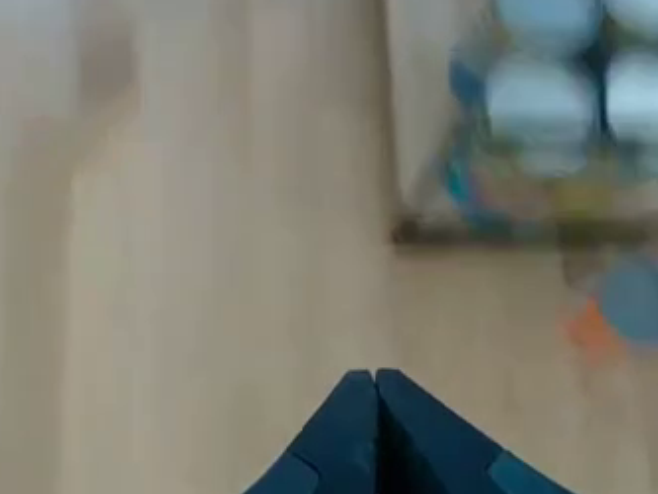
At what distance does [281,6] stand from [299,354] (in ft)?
0.944

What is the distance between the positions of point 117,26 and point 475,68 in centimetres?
28.5

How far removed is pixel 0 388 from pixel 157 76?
0.263 meters

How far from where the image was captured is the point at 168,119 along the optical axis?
1.647ft

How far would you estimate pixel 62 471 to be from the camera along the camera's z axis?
16.65 inches

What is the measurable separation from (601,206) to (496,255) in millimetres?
84

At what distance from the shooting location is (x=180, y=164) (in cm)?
49.3

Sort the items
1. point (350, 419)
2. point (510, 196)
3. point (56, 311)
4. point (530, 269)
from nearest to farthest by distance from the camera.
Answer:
point (350, 419), point (510, 196), point (56, 311), point (530, 269)

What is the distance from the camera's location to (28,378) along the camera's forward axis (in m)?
0.437

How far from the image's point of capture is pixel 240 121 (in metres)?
0.508

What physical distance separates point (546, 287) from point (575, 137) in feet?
0.508

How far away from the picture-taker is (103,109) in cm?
49.8

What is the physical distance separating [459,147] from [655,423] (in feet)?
0.859

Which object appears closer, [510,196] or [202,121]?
[510,196]

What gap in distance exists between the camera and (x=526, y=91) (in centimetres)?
38.3

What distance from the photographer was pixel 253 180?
0.496m

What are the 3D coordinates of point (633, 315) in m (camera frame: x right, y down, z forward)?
(0.208, 0.047, 0.442)

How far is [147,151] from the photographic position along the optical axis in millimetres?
493

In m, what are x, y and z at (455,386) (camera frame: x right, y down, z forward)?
(0.093, 0.103, 0.470)

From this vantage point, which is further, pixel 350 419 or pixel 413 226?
pixel 413 226

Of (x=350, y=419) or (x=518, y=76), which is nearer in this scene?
(x=350, y=419)

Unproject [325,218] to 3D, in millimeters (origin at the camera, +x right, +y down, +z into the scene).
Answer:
(-4, -21, 494)

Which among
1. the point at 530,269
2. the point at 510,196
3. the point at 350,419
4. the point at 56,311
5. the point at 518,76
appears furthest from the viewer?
the point at 530,269
